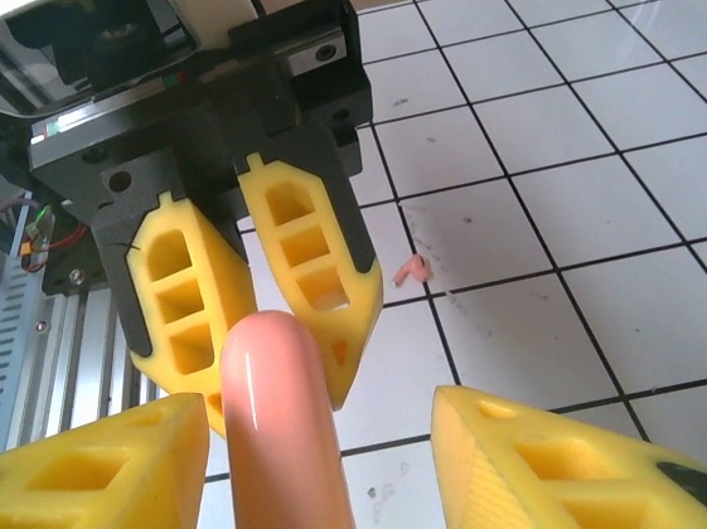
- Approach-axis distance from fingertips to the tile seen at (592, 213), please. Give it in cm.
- About 30.2 centimeters along the axis.
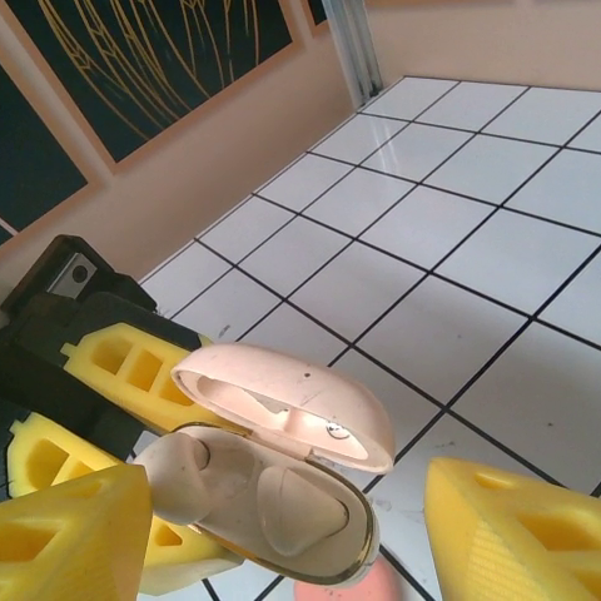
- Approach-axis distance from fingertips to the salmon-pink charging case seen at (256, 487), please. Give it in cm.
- About 0.7 centimeters along the axis.
